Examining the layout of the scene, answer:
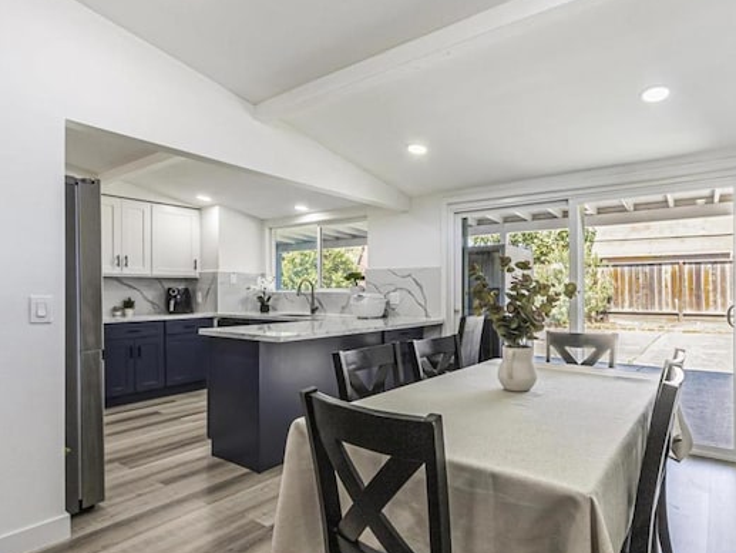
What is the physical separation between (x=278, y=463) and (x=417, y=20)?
2.76m

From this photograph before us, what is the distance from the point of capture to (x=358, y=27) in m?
2.40

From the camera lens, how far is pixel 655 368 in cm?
358

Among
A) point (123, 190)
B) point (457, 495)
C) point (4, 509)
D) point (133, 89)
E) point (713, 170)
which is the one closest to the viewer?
point (457, 495)

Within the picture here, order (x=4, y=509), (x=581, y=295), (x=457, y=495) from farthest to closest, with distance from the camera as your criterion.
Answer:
1. (x=581, y=295)
2. (x=4, y=509)
3. (x=457, y=495)

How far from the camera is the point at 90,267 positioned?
8.05 feet

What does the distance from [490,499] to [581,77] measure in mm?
2318

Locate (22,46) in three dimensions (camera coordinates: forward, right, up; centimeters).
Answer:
(217, -156, 104)

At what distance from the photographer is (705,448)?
3.11 meters

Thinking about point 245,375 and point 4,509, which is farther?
point 245,375

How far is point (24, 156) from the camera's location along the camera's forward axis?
2171 millimetres

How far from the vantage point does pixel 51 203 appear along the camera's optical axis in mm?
2255

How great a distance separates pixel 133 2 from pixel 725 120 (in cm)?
332

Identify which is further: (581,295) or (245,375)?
(581,295)

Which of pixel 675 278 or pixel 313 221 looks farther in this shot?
pixel 313 221

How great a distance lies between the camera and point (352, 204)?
5103 mm

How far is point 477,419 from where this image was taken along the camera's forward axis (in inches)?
58.2

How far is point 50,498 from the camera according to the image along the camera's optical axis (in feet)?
7.18

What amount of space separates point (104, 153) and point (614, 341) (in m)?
4.33

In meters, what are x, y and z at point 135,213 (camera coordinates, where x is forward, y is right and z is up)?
(5.24, -2.56, 0.70)

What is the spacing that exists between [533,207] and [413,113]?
1.50 metres

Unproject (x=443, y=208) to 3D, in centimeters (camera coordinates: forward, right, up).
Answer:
(447, 74, 65)

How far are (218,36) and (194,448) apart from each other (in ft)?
8.97
